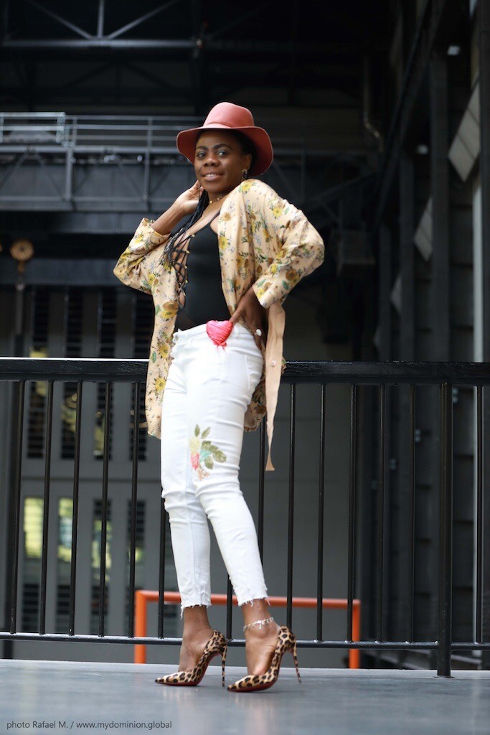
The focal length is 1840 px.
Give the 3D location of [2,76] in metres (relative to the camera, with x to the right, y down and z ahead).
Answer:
(-5.15, -6.18, 39.00)

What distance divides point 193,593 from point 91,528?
32.9 metres

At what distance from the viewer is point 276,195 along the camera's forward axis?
19.9ft

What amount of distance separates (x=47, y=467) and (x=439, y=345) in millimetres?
12739

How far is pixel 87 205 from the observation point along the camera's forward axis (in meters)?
31.5

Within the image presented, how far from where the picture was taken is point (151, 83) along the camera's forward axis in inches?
1555

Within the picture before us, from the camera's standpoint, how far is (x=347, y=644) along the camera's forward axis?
728 cm

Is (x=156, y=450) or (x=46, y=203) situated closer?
(x=46, y=203)

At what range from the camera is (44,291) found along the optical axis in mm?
40562

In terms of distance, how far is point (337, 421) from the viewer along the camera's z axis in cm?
3934

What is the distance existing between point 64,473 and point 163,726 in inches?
1377

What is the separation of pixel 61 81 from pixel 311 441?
945cm

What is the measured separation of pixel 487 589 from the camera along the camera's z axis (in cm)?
1368

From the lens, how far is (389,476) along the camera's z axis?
102 feet

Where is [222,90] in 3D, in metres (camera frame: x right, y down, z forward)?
(-0.49, -5.87, 38.84)

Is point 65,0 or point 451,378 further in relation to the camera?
point 65,0

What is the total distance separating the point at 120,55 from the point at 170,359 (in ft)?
107

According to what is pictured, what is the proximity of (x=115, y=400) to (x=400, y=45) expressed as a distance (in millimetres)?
14118

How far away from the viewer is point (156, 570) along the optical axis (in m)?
37.2

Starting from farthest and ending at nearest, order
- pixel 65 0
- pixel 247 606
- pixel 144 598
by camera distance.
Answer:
pixel 65 0 > pixel 144 598 > pixel 247 606

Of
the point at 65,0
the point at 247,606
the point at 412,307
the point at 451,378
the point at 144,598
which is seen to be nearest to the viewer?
the point at 247,606

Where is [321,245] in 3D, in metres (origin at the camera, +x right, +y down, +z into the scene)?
(0.24, -0.39, 5.84)

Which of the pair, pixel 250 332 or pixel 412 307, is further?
pixel 412 307
